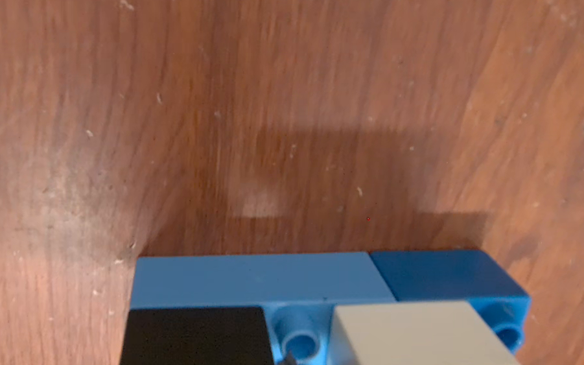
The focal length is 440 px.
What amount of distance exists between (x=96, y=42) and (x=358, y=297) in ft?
0.264

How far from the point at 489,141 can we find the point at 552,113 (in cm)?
1.6

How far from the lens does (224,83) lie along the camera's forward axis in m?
0.099

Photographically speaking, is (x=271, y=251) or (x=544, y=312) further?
(x=544, y=312)

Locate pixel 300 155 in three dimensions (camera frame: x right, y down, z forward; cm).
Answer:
(0.1, -0.7, 11.1)

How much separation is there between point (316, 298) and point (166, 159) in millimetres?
47

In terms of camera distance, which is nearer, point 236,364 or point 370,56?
point 236,364

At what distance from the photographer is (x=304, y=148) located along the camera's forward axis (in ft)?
0.361

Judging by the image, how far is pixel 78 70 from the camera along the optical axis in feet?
0.295

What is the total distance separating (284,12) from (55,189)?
6.7cm

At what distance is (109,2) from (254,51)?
0.033 m

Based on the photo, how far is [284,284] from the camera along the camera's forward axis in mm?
107

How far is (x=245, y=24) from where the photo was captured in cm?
9.5

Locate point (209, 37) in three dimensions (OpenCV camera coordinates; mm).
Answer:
(-19, -30, 94)

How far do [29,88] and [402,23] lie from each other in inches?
3.38

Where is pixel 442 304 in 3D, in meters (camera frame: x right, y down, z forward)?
(0.033, 0.026, 0.110)

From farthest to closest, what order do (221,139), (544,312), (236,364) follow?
(544,312), (221,139), (236,364)

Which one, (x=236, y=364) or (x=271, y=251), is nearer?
(x=236, y=364)

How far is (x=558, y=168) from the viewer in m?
0.129

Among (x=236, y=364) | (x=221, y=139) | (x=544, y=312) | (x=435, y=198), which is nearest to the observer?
(x=236, y=364)

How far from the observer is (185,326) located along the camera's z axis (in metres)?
0.090

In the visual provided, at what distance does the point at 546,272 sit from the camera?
14.3 centimetres

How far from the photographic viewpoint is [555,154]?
4.99 inches
